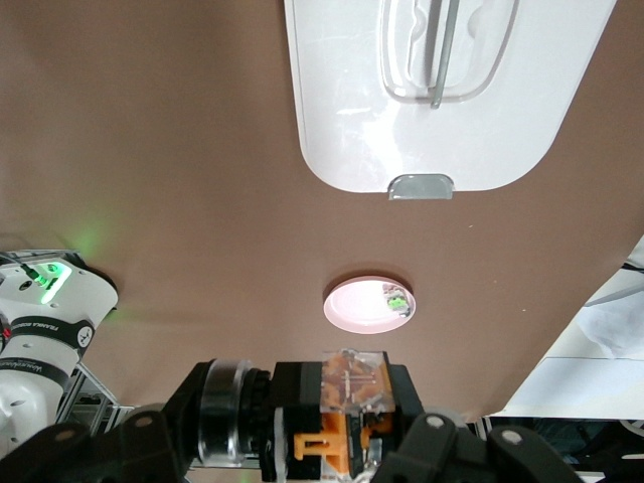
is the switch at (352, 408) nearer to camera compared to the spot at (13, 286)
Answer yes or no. Yes.
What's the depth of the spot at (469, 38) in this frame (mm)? It's about 295 mm away.
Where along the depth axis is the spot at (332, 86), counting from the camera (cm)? 32 cm.
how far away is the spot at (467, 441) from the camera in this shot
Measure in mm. Maybe 110 mm.
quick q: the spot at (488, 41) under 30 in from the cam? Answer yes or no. Yes.
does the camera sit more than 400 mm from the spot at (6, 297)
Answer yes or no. Yes.
